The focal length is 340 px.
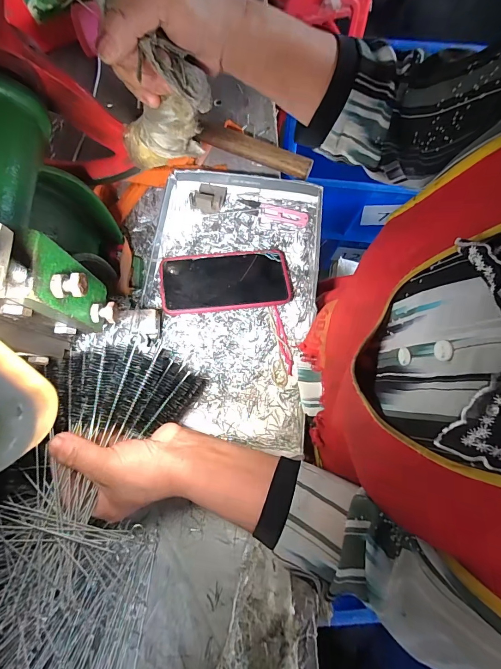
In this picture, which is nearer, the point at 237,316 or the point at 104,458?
the point at 104,458

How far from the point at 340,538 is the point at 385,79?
38.8 cm

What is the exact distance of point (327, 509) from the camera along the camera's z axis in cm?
29.8

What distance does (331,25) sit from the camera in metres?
0.93

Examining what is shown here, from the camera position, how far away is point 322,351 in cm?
37.1

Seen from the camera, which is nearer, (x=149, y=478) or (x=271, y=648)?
(x=149, y=478)

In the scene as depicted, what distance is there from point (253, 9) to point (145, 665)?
0.59m

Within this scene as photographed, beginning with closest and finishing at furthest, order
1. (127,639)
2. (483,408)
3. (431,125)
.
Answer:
(483,408) → (431,125) → (127,639)

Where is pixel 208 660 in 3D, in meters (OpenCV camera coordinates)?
(-0.045, 0.325, 0.376)

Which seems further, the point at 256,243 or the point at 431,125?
the point at 256,243

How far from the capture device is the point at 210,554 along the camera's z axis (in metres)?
0.40

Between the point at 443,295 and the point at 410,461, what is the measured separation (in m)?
0.11

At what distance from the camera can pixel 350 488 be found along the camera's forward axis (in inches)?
12.62

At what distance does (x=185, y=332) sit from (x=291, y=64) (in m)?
0.29

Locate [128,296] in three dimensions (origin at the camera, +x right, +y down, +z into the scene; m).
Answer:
(-0.143, -0.047, 0.385)

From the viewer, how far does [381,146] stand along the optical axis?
0.32 m

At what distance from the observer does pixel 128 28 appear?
189 mm

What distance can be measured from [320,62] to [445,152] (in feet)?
0.41

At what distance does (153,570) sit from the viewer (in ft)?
1.28

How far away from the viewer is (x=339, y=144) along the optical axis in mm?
336

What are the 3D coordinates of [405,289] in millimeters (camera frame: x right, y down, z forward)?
(110, -35, 250)

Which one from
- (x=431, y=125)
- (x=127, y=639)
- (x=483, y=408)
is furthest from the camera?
(x=127, y=639)

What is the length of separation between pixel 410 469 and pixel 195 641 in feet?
1.03
